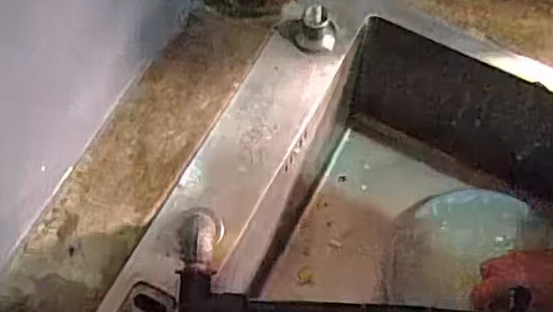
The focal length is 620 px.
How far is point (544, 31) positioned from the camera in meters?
0.620

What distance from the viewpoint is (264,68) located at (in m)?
0.612

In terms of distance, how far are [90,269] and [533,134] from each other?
46.3 cm

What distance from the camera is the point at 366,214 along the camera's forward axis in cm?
76.5

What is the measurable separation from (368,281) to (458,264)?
0.109m

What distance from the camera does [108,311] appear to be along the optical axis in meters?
0.531

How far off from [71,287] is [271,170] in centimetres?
20.0

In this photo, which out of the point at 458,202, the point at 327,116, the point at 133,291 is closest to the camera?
the point at 133,291

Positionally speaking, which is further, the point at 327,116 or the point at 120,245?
the point at 327,116

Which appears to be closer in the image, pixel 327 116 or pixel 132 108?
pixel 132 108

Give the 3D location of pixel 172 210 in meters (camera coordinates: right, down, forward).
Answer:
(-0.091, 0.049, 0.554)

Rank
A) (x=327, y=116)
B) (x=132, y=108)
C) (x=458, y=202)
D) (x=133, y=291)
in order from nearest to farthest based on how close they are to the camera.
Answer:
(x=133, y=291), (x=132, y=108), (x=327, y=116), (x=458, y=202)

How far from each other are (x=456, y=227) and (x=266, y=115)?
0.297 m

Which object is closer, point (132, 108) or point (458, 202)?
point (132, 108)

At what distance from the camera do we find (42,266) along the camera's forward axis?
544mm

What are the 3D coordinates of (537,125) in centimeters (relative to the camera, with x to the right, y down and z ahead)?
(27.2, -3.2, 63.4)

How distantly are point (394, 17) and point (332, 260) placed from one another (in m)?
0.296

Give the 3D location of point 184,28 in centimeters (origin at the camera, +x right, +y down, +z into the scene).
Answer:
(-9.1, -12.7, 63.2)

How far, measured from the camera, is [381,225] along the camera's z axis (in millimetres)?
755

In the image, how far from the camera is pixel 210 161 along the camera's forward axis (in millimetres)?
574

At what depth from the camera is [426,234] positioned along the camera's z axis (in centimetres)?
74.3

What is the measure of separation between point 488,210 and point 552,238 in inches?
3.14

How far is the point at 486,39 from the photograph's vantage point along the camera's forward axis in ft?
2.028
